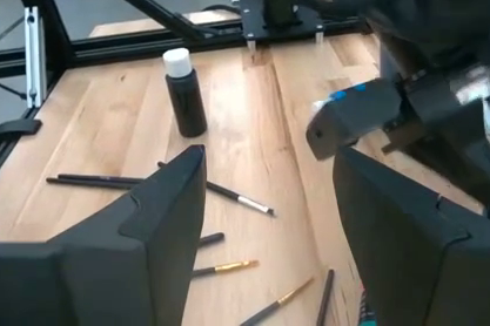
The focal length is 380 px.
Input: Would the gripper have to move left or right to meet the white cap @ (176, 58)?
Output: Left, as far as I can tell.
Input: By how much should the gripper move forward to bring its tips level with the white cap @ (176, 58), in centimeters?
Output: Something like 28.7 centimeters.
